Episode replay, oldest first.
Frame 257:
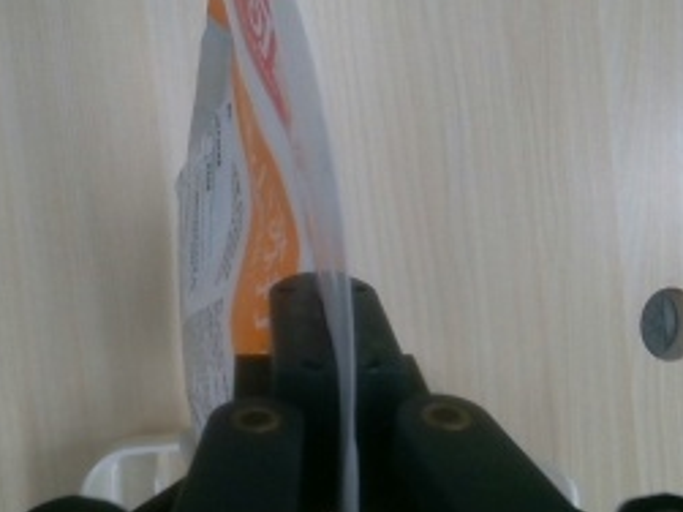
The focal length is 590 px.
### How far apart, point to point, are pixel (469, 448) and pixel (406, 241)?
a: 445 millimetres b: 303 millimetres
b: 303 millimetres

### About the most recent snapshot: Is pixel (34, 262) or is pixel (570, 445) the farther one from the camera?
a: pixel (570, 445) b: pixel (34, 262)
a: pixel (570, 445)

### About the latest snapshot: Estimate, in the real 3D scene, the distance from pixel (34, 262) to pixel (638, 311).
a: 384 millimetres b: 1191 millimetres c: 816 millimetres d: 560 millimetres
a: 384 millimetres

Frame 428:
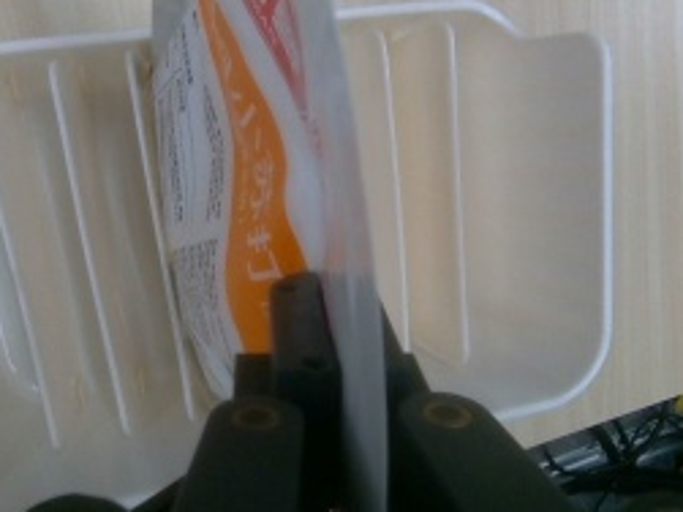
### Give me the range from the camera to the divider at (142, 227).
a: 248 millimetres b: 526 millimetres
a: 248 millimetres

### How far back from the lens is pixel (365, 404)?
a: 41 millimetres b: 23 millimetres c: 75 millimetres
c: 75 millimetres

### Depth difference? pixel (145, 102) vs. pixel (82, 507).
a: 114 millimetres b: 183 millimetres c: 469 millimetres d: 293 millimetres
b: 183 millimetres

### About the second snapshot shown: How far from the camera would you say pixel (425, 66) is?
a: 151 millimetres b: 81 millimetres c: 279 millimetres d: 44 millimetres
c: 279 millimetres

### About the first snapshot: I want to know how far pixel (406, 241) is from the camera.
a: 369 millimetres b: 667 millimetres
a: 369 millimetres

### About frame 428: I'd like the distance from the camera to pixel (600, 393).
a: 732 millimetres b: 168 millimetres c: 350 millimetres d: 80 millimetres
c: 350 millimetres

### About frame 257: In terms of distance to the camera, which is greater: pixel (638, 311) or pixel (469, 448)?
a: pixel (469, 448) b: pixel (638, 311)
b: pixel (638, 311)

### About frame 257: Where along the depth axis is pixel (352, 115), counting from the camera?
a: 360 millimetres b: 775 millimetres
a: 360 millimetres

